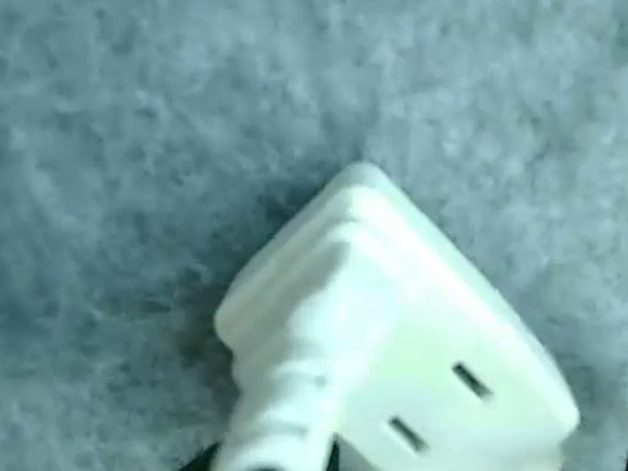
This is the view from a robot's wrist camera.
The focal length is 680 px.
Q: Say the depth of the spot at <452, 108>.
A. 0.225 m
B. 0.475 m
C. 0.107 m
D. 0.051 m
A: C. 0.107 m
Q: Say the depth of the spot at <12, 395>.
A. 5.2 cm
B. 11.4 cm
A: B. 11.4 cm
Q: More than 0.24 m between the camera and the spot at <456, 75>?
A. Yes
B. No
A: B. No
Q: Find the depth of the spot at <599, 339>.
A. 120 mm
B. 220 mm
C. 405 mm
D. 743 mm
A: A. 120 mm
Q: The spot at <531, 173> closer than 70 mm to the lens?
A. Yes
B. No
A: B. No
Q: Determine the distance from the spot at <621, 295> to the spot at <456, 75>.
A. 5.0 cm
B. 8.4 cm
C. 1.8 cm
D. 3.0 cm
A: A. 5.0 cm
